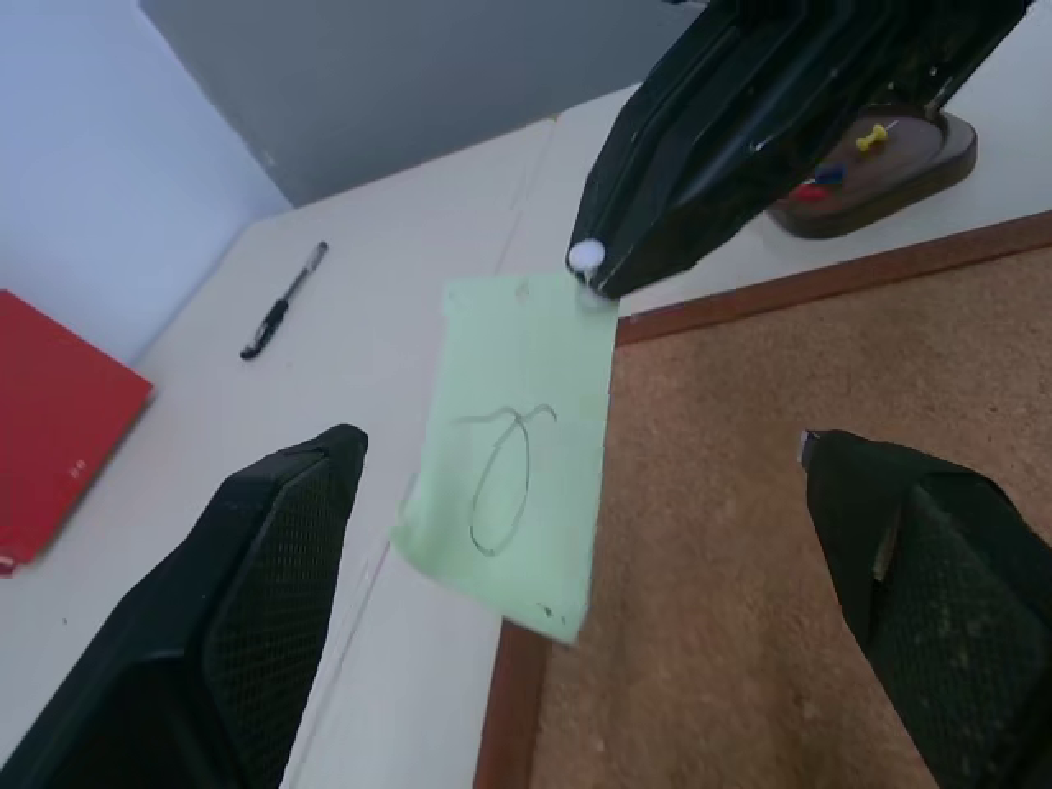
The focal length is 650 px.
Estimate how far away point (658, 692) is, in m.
0.185
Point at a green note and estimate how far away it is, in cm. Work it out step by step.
Location: (513, 452)
Endpoints: (486, 604), (523, 276)
Size in pixels = √((523 - 486)² + (604 - 276)²) = 330 px
Physical size ≈ 6.9 cm
Distance from the camera = focal length × physical size / size in pixels = 650 × 6.9 / 330 = 13.6 cm
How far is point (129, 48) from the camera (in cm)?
64.3
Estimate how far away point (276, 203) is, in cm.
79.1
